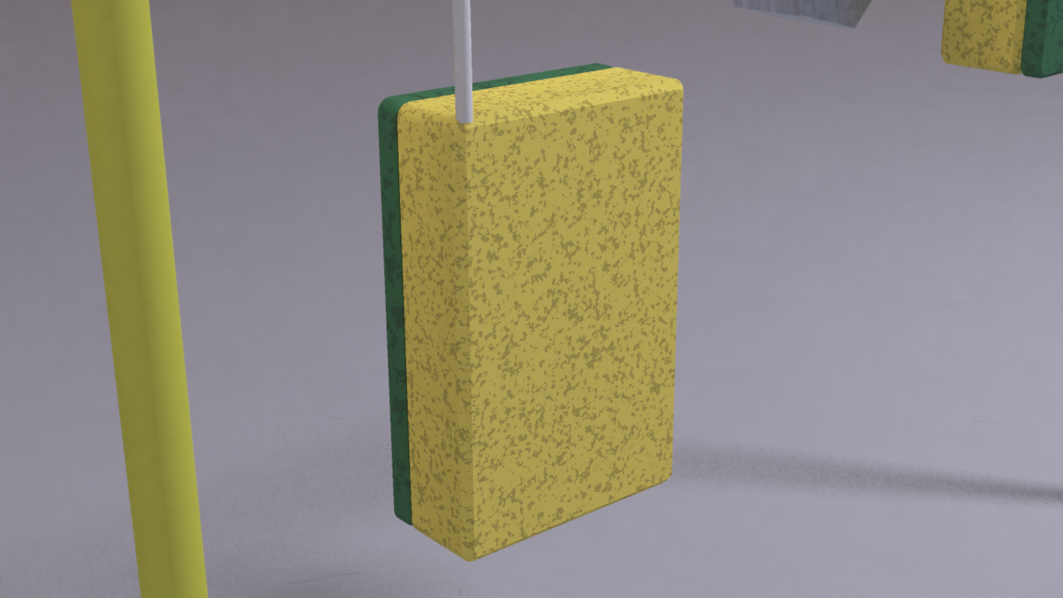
What's the real length of the sponge at 530,299, longest dimension? Answer: Around 10.1 cm
Quick one: is the sponge at 530,299 under 3 cm wide? Answer: No
